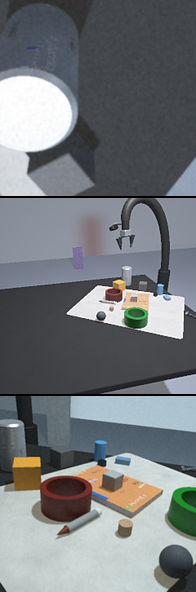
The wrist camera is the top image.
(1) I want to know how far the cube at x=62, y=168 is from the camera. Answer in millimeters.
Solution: 397 mm.
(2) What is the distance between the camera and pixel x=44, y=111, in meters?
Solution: 0.270 m.
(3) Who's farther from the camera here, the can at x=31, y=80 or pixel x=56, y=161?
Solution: Pixel x=56, y=161.
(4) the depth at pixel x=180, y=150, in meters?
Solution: 0.453 m.
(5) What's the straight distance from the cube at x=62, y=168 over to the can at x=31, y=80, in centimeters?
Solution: 15.9 cm.
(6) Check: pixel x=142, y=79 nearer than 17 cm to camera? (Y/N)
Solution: N.
